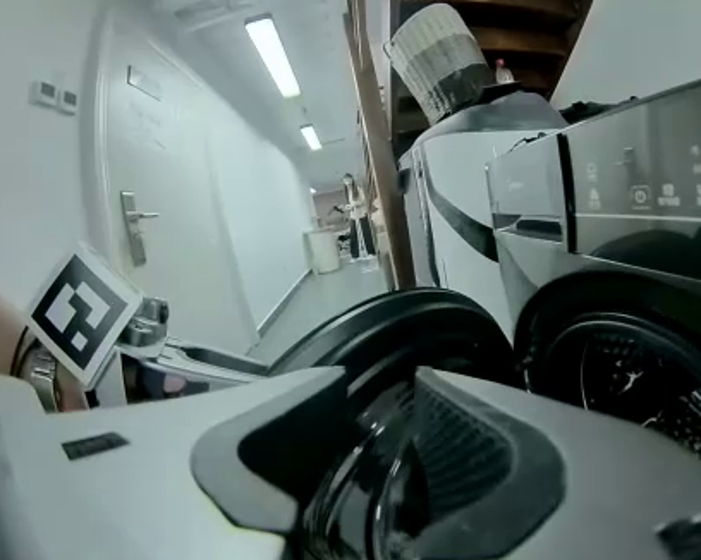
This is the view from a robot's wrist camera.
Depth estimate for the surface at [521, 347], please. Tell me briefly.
It's roughly 0.39 m from the lens.
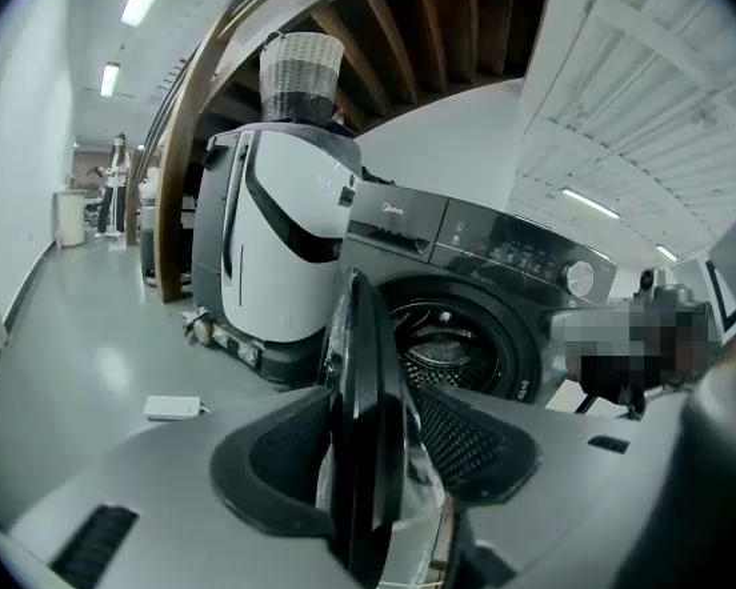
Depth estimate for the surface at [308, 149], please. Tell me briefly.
It's roughly 0.57 m from the lens.
